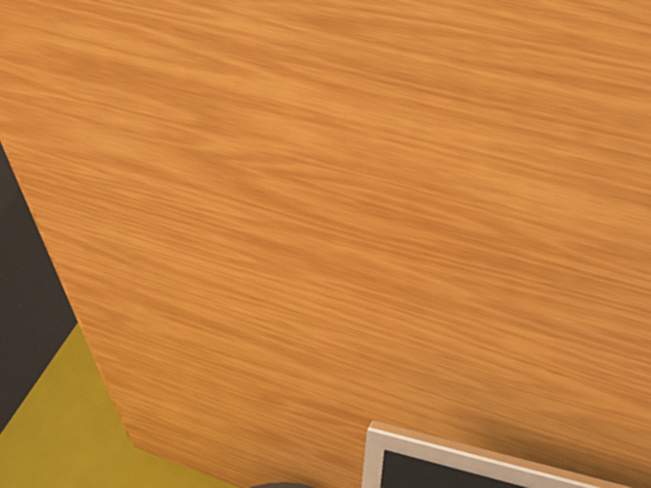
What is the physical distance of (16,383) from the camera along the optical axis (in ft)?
4.049

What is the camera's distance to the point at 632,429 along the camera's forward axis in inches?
18.67

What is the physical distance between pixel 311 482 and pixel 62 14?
337 mm

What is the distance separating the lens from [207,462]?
0.702 metres

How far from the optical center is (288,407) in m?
0.598

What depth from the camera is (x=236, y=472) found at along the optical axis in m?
0.694

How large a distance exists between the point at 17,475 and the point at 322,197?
38.9 centimetres

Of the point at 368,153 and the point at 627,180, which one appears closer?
the point at 627,180

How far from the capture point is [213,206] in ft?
1.599

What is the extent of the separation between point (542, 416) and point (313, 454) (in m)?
0.173

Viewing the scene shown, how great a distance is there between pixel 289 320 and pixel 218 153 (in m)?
0.108

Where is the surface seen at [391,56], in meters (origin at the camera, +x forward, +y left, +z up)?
(0.375, -0.023, 0.064)

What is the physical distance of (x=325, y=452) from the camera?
61.9 cm

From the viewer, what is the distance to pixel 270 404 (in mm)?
604

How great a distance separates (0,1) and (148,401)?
0.300m

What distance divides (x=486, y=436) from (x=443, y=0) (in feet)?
0.831

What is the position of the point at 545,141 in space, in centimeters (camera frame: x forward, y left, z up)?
(37.3, -7.5, 3.5)

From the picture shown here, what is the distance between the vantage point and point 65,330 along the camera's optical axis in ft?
4.269

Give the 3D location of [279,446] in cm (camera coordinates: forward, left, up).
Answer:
(63.9, 2.7, -11.9)

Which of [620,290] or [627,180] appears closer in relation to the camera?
[627,180]
